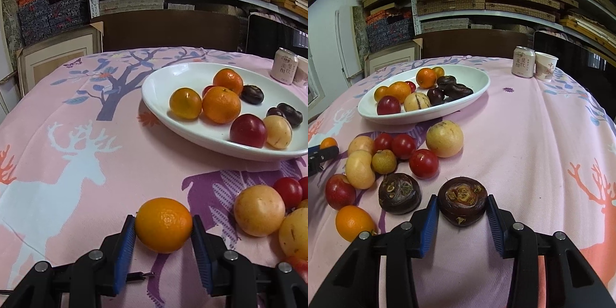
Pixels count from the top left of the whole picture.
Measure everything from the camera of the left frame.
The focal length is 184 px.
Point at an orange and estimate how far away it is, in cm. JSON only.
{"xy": [164, 225], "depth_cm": 10.2}
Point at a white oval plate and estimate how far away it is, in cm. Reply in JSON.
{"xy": [165, 77], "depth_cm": 26.1}
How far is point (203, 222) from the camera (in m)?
0.142
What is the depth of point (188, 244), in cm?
13.0
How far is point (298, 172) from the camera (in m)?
0.170
